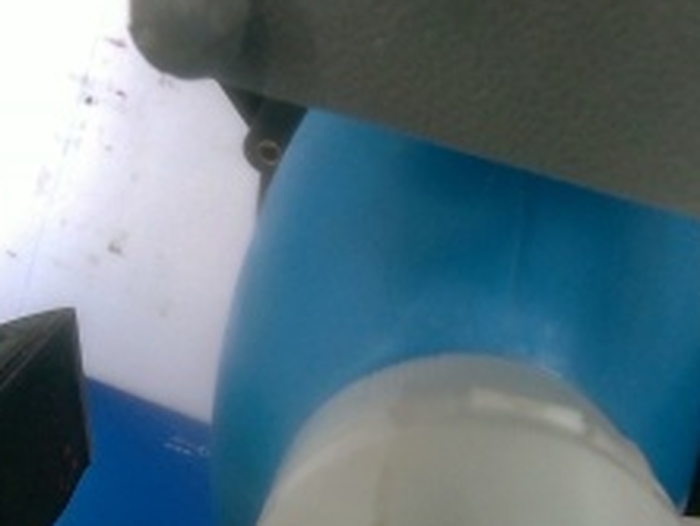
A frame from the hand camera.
- please estimate depth for the point at column 552, row 343
- I'd estimate 70 mm.
- Guess how far the point at column 530, row 340 is from the lens.
- It's roughly 69 mm from the lens.
- what is distance of the point at column 125, row 407 to the camera
- Looks like 361 mm.
- Estimate how far from the lens the point at column 410, row 185 is.
- Around 75 mm.
- How far away from the viewer does the point at column 42, row 68 sit?
- Roughly 342 mm from the viewpoint.
- Camera-to-point at column 33, row 11 range?
- It's roughly 336 mm from the lens.
